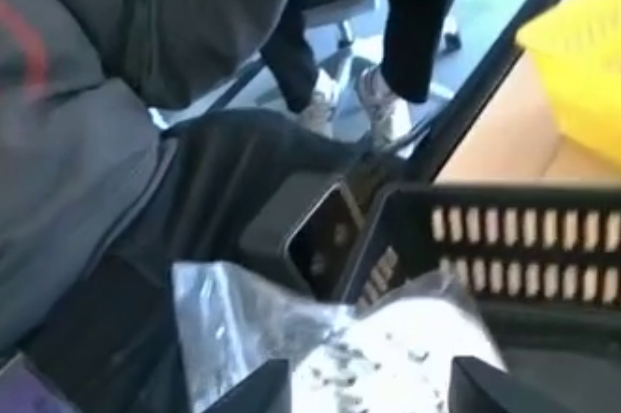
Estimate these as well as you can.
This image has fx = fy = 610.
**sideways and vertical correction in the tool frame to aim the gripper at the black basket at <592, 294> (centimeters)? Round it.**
9 cm to the right, 3 cm down.

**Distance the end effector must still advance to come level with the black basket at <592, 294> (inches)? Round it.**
4 in.

